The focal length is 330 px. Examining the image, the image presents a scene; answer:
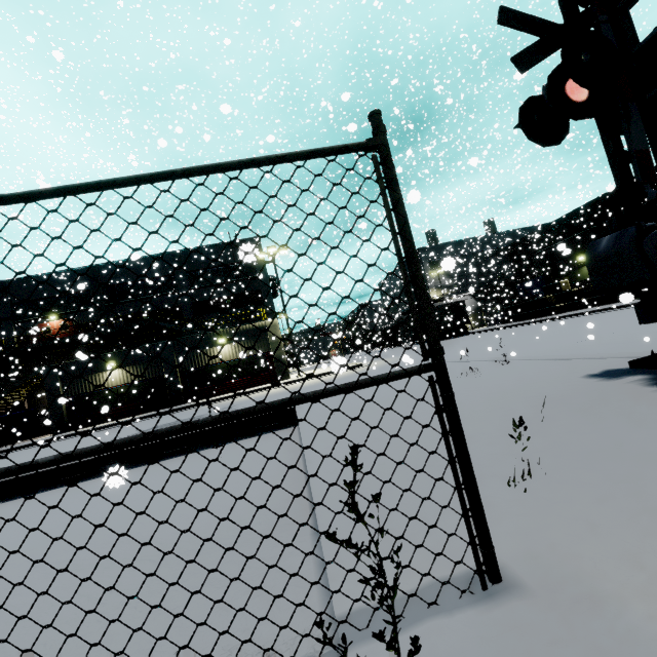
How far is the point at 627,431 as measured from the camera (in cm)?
243

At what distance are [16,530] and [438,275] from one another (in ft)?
168

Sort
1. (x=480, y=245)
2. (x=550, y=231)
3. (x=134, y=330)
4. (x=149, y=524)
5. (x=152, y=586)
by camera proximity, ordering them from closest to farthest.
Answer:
(x=152, y=586)
(x=149, y=524)
(x=134, y=330)
(x=550, y=231)
(x=480, y=245)

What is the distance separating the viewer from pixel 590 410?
3078 mm

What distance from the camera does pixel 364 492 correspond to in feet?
8.02

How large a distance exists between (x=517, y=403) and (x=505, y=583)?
291cm

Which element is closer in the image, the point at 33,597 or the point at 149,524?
the point at 33,597

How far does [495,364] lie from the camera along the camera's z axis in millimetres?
7484

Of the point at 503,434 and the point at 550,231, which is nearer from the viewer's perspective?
the point at 503,434

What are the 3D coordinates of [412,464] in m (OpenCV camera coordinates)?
(0.70, 1.14, 2.76)

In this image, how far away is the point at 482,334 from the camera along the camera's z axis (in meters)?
30.9

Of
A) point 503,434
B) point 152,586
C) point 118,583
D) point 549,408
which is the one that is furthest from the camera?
point 549,408

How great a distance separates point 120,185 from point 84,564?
3.41 metres

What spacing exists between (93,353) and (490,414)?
37.0 metres

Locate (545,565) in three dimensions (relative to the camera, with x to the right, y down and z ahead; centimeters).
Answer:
(91, 99, 138)

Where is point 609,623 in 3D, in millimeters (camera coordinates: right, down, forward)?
(911, 958, 1066)

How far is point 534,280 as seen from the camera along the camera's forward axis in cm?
4547

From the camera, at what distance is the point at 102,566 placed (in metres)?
2.89

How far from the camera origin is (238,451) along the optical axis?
6.96 metres

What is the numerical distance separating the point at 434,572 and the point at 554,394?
3.30m

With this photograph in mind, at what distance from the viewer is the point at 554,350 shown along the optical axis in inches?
371

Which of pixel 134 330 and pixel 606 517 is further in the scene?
pixel 134 330

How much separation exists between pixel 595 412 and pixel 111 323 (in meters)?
33.7
